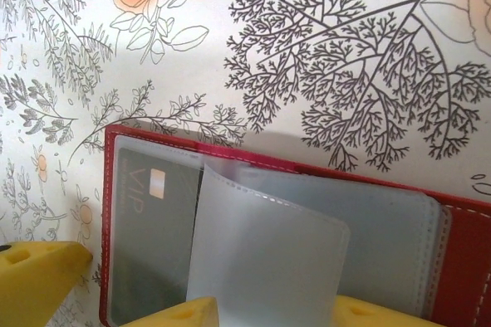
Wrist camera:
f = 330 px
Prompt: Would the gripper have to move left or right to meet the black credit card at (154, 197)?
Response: Left

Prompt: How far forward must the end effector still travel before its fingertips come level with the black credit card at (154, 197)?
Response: About 1.9 inches

